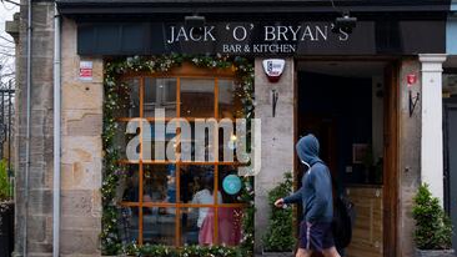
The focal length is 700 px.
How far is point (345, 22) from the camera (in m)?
8.891
